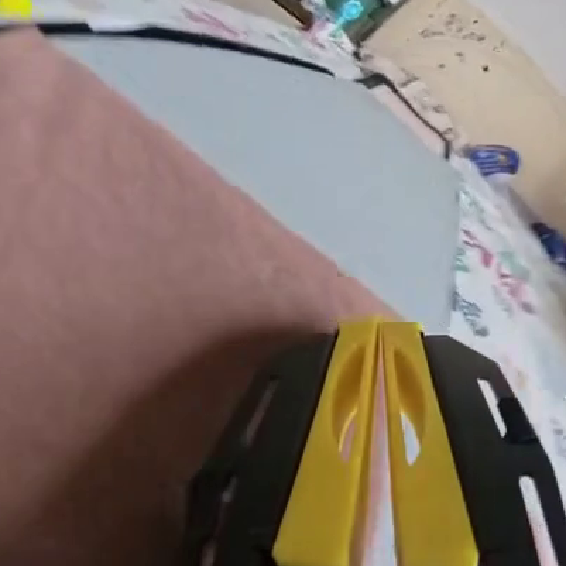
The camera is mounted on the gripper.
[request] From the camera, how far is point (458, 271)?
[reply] Approx. 0.64 m
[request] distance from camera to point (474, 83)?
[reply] Approx. 2.50 m
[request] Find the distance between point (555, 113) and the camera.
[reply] Approx. 2.35 m
